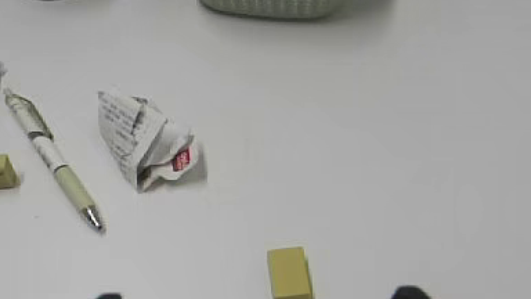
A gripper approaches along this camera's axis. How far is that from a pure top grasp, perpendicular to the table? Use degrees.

42°

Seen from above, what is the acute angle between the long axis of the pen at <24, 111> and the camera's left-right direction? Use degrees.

56°

